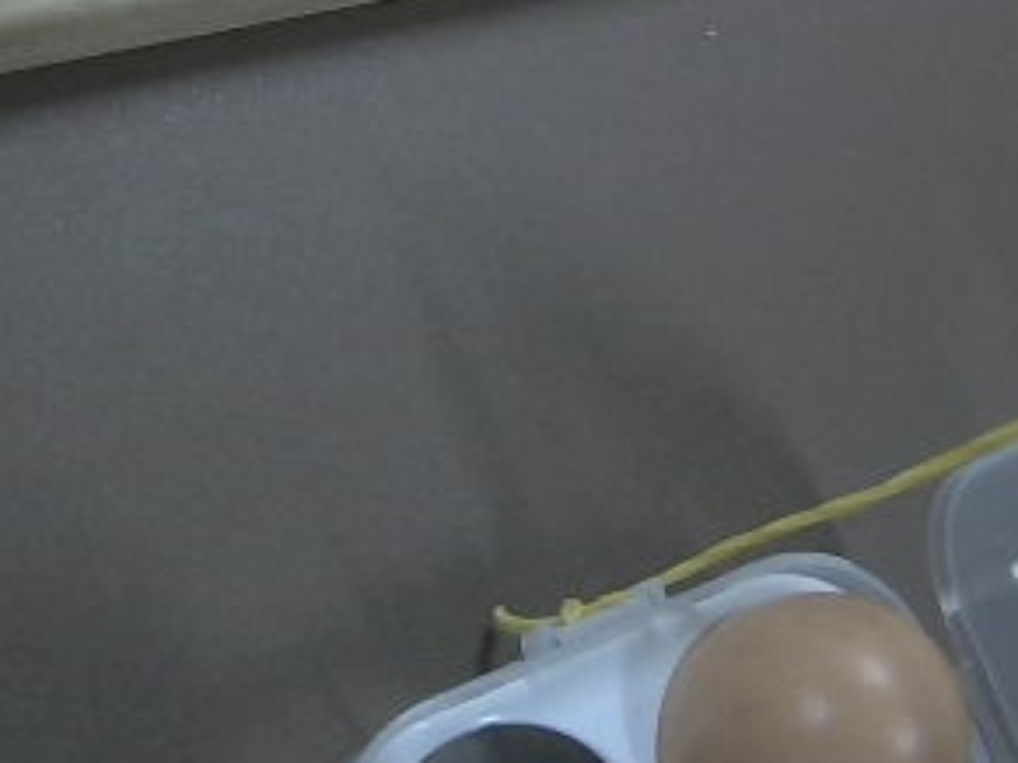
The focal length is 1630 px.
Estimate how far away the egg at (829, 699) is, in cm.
23.1
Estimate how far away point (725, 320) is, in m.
0.310
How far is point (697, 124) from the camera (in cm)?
32.7
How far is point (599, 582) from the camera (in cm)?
27.7
